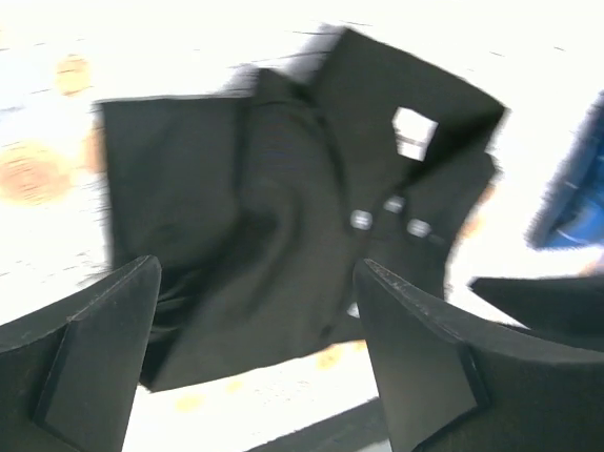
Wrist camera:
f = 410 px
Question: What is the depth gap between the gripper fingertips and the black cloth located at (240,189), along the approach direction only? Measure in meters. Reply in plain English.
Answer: The black cloth located at (240,189) lies ahead of the gripper tips, along the gripper axis, by 0.070 m.

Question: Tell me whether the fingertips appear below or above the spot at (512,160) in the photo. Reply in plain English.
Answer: The fingertips appear below the spot at (512,160) in the photo.

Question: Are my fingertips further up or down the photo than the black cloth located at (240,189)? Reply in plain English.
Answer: In the photo, the fingertips appear further down.

